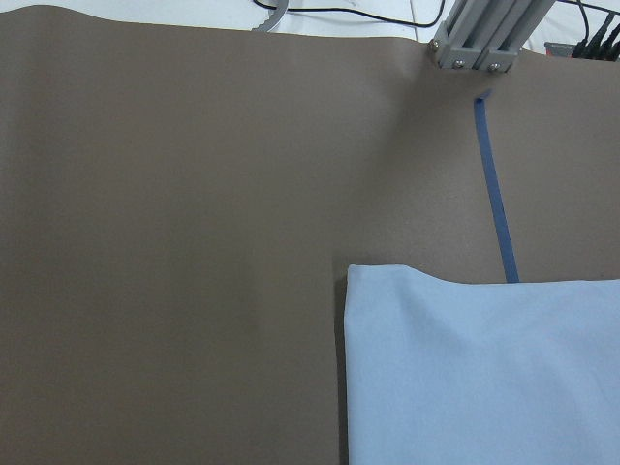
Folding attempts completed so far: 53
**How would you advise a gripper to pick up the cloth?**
Pinch the cloth gently near its exposed corner and lift it slowly so that it does not bunch up or drag.

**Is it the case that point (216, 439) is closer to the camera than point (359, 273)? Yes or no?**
yes

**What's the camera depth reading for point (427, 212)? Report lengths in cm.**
Close to 34 cm.

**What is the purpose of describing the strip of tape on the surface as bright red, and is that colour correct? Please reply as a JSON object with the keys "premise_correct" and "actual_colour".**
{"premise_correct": false, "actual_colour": "blue"}

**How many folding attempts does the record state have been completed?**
53 attempts

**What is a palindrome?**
A palindrome is a word or phrase that reads the same forwards and backwards, such as "level".

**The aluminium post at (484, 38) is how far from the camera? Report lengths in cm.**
The aluminium post at (484, 38) sits about 37 cm away.

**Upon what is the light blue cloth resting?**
On the brown surface

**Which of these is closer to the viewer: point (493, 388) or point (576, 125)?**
Point (493, 388) is closer to the camera.

